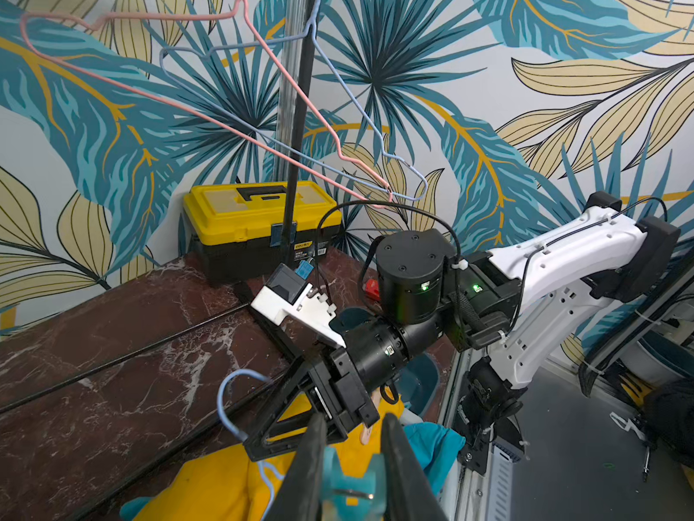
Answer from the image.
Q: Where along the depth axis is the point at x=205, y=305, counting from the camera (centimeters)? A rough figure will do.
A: 65
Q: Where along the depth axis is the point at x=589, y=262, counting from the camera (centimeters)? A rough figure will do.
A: 33
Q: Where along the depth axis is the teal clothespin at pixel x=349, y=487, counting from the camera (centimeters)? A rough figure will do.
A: 7
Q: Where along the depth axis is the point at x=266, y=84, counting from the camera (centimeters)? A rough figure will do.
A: 80
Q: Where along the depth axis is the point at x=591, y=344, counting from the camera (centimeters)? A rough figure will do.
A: 73
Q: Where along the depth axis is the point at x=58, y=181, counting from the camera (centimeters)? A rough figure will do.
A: 50
